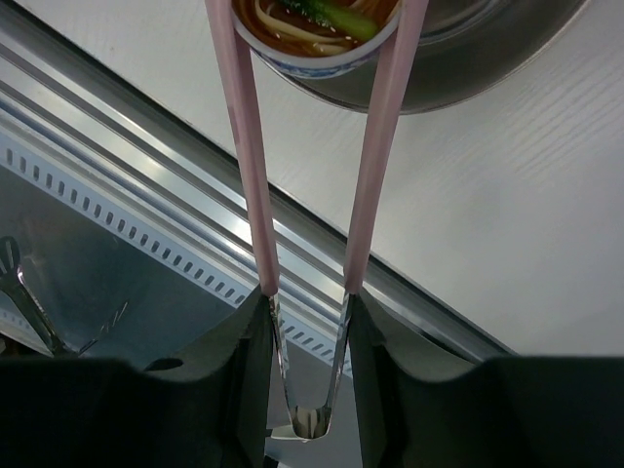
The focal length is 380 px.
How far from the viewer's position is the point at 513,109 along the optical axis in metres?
0.181

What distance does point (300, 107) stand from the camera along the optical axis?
0.210 metres

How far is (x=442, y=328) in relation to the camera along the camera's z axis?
0.304 metres

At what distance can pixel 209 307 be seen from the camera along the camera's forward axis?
37.9cm

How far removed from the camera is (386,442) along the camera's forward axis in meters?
0.066

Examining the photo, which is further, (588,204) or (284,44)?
(588,204)

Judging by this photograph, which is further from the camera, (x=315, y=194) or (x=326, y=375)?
(x=326, y=375)

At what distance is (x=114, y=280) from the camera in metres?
0.393

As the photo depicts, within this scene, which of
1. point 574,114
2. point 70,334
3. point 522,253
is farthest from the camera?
point 70,334

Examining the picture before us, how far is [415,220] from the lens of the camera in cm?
24.1

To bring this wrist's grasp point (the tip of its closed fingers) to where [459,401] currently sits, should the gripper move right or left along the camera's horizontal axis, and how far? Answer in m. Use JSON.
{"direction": "right", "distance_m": 0.016}

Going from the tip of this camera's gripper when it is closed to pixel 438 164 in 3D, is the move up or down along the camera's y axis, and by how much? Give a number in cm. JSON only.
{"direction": "up", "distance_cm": 6.0}

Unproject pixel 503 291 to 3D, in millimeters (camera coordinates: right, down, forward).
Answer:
(129, 36, 262)

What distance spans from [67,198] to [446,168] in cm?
30.2

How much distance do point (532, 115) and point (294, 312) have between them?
0.784 ft

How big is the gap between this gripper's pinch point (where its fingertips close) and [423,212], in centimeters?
11.6

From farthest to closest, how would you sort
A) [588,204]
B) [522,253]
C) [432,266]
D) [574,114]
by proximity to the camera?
[432,266] > [522,253] > [588,204] > [574,114]

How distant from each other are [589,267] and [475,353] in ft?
0.378

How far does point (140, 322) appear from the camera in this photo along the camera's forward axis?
445 mm

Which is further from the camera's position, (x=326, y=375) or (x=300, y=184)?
(x=326, y=375)

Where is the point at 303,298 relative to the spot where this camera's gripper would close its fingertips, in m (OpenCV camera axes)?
(-0.009, 0.032, 0.177)

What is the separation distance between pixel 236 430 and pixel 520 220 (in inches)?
8.29

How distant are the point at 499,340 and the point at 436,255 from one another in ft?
0.338

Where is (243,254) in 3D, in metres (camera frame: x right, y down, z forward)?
(-0.059, 0.014, 0.309)

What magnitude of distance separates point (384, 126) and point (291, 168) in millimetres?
144

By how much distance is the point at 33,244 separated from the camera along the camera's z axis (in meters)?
0.388

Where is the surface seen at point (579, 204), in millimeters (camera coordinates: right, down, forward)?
(142, -18, 204)
